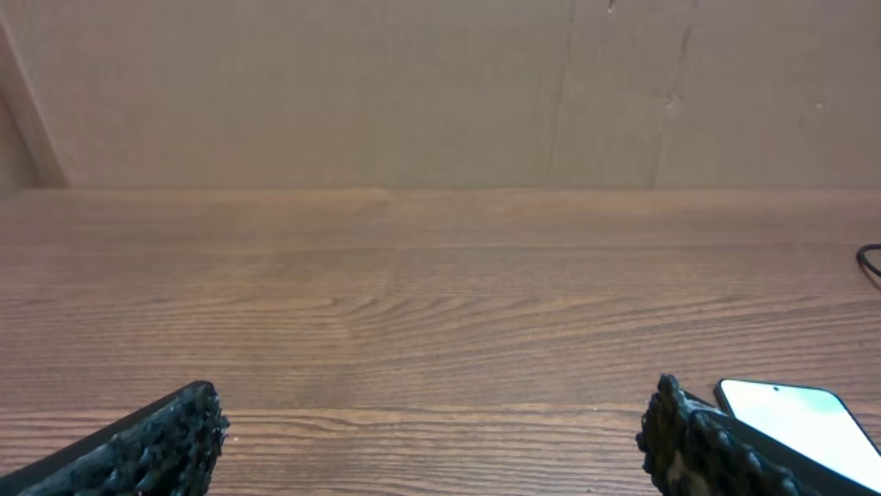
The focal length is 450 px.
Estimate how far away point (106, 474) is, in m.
0.064
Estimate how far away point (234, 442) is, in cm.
27.5
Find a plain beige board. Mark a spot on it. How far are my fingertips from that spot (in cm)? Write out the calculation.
Where the fingertips would meet: at (437, 407), depth ≈ 9.5 cm
Plain beige board: at (242, 94), depth ≈ 56.1 cm
Ahead = object depth − fingertip depth = 56.1 − 9.5 = 46.6 cm
Right of the fingertips ≈ -25.0 cm
Down from the fingertips ≈ -22.9 cm
Total distance = √(ahead² + right² + down²) = √(46.6² + (-25.0)² + (-22.9)²) = 57.6 cm
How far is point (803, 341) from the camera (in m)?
0.354
